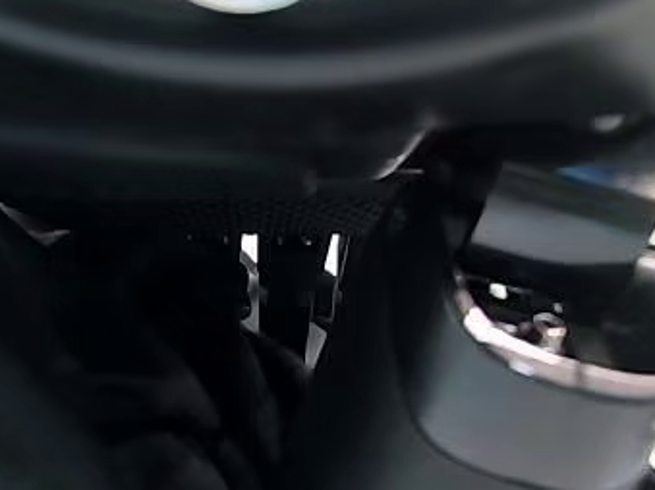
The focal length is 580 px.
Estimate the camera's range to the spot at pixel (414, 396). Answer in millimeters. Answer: Roughly 58 mm.
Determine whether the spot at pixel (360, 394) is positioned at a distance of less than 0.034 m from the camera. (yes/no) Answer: No
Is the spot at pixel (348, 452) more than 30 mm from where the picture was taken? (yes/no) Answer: Yes
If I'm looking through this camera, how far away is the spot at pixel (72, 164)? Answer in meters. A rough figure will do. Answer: 0.06 m from the camera.
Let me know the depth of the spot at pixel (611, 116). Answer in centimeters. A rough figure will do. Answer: It's roughly 6 cm from the lens.
